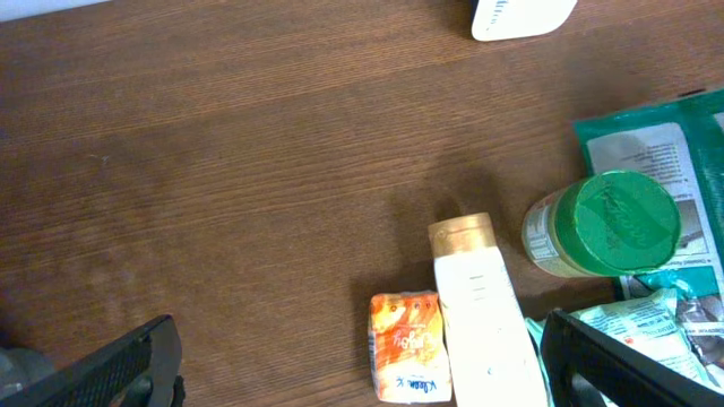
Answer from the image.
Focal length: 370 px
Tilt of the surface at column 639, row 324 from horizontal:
17°
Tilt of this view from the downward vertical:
13°
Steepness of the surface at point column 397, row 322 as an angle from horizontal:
17°
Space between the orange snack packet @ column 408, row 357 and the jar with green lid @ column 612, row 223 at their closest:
7.9 cm
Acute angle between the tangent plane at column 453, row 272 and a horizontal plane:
32°
